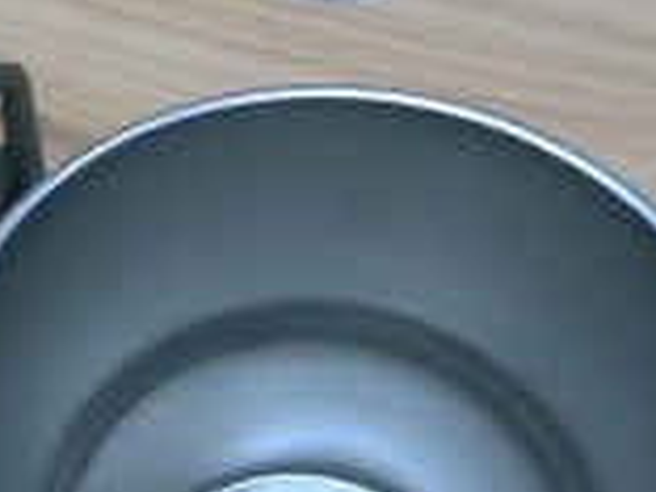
Camera-to-spot at pixel 574,414 range?
=> Along the camera's viewing axis, the spot at pixel 574,414 is 100 mm out.
Give the depth of the steel cup at pixel 359,447 relative to the camera.
=> The range from the camera to the steel cup at pixel 359,447 is 118 mm.
What's the camera depth reading for the spot at pixel 603,233?
=> The camera is separated from the spot at pixel 603,233 by 92 mm.
Which is farther from the spot the photo was taken from, the spot at pixel 531,27 or the spot at pixel 262,300?
=> From the camera's viewpoint, the farther of the spot at pixel 531,27 and the spot at pixel 262,300 is the spot at pixel 531,27.
Say the depth of the spot at pixel 174,233.
=> The spot at pixel 174,233 has a depth from the camera of 97 mm.
Tell me the distance from the viewpoint to the spot at pixel 149,338.
=> The camera depth at the spot at pixel 149,338 is 101 mm.
i need the depth for the spot at pixel 18,178
=> The spot at pixel 18,178 lies at roughly 163 mm from the camera.
